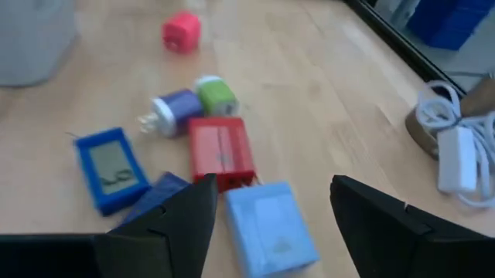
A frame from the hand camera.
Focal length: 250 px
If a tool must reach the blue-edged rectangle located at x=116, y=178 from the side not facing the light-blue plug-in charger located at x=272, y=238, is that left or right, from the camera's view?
Left.
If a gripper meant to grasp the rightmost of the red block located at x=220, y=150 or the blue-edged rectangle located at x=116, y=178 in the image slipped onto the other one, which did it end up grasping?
The blue-edged rectangle.
